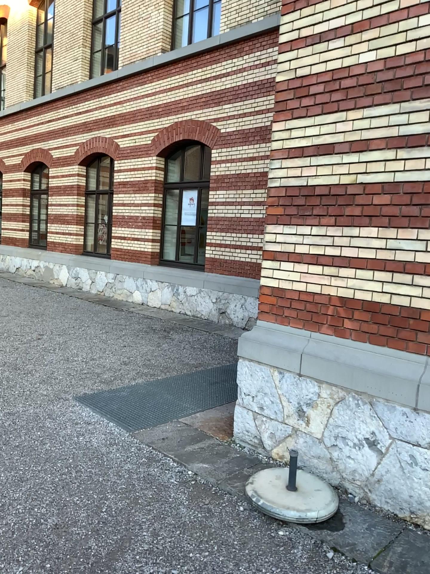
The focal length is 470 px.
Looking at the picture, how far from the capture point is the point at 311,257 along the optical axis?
11.4ft

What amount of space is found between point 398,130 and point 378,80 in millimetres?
367

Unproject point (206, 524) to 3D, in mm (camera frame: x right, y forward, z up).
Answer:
(-47, 2791, -1432)

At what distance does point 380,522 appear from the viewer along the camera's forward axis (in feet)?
9.39

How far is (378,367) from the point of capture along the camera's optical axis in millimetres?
3064

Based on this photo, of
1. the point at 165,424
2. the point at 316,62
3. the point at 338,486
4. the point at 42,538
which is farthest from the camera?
the point at 165,424

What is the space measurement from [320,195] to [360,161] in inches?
14.5

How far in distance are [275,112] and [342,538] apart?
9.75 ft

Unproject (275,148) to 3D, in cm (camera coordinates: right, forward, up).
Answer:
(48, 374, 104)

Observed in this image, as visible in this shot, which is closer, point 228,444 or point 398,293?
point 398,293

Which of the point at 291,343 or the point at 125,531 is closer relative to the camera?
the point at 125,531

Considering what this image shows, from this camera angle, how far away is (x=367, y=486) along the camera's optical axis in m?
3.08

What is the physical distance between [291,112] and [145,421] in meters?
2.85

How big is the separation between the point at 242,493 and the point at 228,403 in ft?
5.46

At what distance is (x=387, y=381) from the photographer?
3.01 meters

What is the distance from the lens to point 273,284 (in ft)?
12.2

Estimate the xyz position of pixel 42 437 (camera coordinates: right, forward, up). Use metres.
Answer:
(-1.36, 3.77, -1.24)

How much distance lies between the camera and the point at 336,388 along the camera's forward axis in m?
3.24

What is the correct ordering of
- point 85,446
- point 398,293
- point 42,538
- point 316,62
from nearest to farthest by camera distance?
point 42,538
point 398,293
point 316,62
point 85,446

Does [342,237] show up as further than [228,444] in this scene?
No

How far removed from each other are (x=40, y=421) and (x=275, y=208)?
266cm

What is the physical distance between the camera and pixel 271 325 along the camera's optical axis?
12.2 feet

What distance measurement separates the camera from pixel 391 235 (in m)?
3.03
